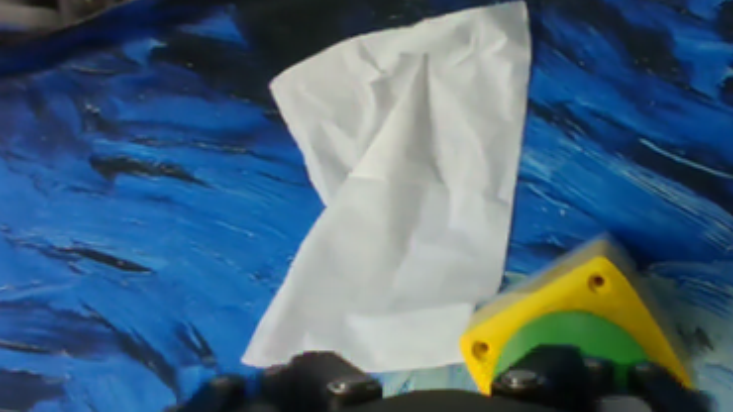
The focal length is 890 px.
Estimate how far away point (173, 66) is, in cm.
44.2
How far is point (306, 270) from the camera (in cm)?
42.4
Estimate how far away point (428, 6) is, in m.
0.41
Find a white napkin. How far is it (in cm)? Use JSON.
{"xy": [403, 102], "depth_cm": 41.5}
